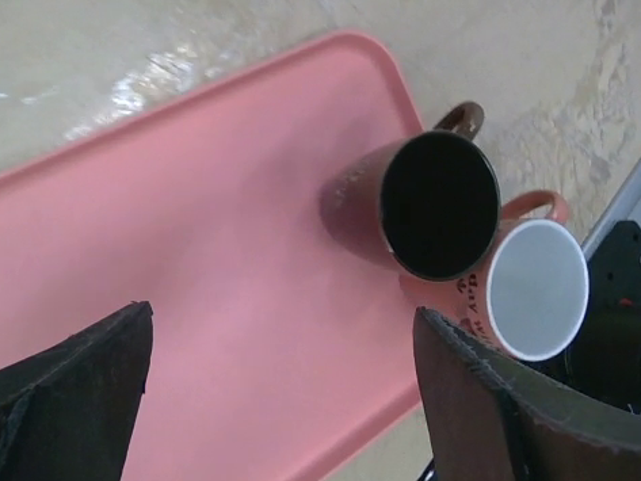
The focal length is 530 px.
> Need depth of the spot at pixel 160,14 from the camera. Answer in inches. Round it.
I'd say 11 in.
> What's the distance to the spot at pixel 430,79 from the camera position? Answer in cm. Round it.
I'd estimate 34 cm.
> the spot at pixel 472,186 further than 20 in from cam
nope
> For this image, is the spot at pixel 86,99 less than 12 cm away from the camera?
nope
